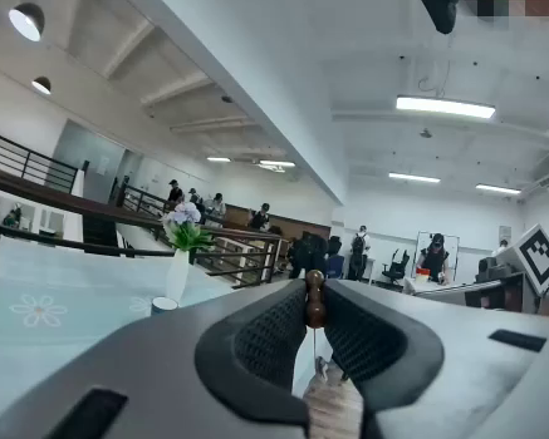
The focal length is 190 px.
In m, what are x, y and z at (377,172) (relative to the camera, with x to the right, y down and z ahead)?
(2.938, -1.313, 4.798)

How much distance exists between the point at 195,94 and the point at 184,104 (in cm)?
74.3

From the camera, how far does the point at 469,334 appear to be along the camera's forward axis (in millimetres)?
39

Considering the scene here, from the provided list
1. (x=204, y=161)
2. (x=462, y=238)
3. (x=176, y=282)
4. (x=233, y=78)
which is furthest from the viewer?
(x=204, y=161)

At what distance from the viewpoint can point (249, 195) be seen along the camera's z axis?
638.0cm

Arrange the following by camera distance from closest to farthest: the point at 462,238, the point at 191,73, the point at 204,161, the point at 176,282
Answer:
the point at 176,282
the point at 191,73
the point at 462,238
the point at 204,161

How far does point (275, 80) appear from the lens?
1705mm

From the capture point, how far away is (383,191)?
16.246ft

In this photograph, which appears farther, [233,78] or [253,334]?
[233,78]

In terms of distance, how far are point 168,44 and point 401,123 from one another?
15.089 ft

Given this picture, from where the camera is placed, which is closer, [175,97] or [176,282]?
[176,282]

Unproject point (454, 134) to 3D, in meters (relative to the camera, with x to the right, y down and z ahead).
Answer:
(3.415, -1.549, 2.394)

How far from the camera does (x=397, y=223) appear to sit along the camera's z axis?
4.682 meters

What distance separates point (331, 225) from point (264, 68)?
466.7 cm

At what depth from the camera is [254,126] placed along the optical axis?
4.506 metres

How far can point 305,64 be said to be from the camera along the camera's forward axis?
200.8cm

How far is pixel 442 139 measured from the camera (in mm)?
2681

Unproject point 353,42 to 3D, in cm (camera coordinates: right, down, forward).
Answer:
(93.5, -231.1, 167.1)

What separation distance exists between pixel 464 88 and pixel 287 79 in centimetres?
270.6

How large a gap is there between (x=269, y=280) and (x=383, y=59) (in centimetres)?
347.7

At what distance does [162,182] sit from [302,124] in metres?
5.538

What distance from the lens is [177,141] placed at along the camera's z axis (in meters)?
6.027

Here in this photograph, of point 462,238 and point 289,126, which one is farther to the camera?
point 462,238
